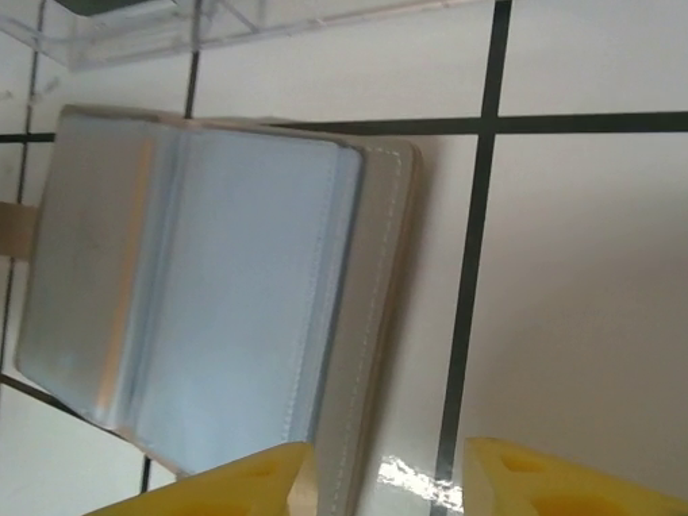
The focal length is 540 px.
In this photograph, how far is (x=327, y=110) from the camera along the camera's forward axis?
140 millimetres

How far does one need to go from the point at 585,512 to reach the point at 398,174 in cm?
7.8

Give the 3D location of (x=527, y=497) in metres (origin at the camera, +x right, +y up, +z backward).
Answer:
(0.024, -0.031, -0.067)

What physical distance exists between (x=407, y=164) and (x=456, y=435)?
0.061m

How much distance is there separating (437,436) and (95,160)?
0.464 ft

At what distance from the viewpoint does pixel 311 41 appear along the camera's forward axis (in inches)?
5.70

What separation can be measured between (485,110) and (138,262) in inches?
4.36

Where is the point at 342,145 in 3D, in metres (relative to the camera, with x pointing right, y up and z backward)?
(0.000, 0.027, -0.127)

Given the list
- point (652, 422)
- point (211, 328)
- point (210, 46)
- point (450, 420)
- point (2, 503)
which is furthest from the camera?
point (2, 503)

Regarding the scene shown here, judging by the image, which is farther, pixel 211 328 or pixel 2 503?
pixel 2 503

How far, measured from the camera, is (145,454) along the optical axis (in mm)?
167

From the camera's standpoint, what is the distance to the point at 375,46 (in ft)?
0.436

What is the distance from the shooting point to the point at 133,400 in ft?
0.532

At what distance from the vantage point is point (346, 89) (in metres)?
0.137

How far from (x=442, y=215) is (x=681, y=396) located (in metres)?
0.059

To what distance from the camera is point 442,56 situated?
0.122 meters

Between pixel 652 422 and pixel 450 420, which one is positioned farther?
pixel 450 420

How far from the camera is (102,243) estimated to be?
176 mm

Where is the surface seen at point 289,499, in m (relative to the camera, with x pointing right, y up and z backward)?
(-0.007, -0.033, -0.072)

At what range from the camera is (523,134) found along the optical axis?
0.110 metres

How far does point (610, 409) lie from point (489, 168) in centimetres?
5.5

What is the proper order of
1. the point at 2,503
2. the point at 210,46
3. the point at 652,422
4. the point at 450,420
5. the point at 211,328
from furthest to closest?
the point at 2,503
the point at 210,46
the point at 211,328
the point at 450,420
the point at 652,422

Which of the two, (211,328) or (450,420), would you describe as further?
(211,328)
